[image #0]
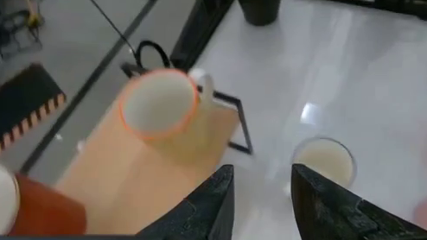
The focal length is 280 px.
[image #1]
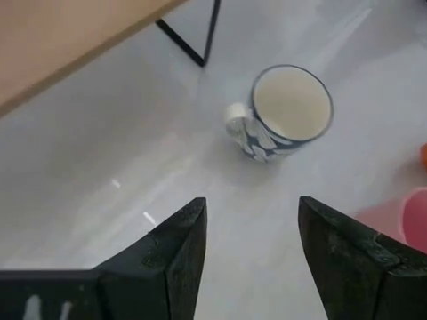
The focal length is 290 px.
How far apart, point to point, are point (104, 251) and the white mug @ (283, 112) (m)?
About 0.237 m
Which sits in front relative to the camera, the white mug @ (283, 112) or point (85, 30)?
Point (85, 30)
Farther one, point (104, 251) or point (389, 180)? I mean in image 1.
Point (389, 180)
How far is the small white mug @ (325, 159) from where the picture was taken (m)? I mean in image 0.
About 0.380 m
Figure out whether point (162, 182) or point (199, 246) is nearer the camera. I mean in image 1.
Point (199, 246)
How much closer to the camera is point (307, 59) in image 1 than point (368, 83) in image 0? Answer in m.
0.099 m
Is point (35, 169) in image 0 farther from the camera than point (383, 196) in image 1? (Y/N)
Y
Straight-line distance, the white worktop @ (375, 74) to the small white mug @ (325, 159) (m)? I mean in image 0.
About 0.273 m
